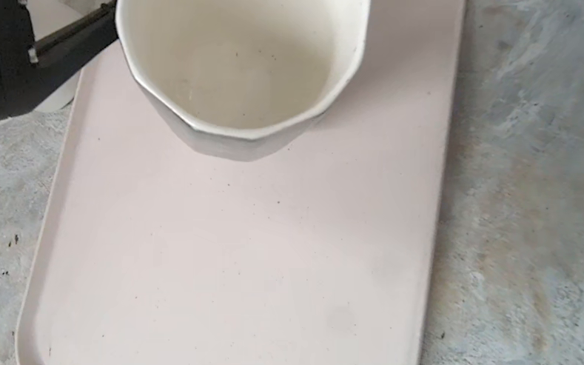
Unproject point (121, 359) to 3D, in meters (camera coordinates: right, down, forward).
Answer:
(-0.108, 0.102, 0.316)

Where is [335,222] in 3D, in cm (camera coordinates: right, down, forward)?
(2.1, 1.8, 26.1)

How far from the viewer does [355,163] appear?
26.1 cm

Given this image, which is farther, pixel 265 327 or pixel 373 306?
pixel 265 327

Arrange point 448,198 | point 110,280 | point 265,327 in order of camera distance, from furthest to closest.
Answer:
point 110,280, point 265,327, point 448,198

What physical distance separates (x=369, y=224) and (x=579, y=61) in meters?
0.112

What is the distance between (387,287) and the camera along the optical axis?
0.800ft

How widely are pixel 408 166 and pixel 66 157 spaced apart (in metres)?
0.263

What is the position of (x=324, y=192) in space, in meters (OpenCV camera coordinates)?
(0.015, 0.004, 0.267)

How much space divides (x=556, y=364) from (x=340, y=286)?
90 millimetres

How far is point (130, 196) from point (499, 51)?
0.786 feet

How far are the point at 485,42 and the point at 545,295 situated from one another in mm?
106

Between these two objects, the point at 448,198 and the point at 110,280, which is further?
the point at 110,280

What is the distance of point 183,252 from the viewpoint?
1.004 ft

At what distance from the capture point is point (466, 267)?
0.756 feet

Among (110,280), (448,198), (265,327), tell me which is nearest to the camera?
(448,198)

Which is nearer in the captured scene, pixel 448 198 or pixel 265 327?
pixel 448 198

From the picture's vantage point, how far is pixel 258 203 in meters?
0.286

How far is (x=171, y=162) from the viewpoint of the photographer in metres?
0.325

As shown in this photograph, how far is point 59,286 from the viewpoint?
1.170 ft

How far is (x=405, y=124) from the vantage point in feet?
0.826

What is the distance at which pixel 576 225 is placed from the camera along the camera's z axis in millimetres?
214

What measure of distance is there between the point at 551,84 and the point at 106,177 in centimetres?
28.1
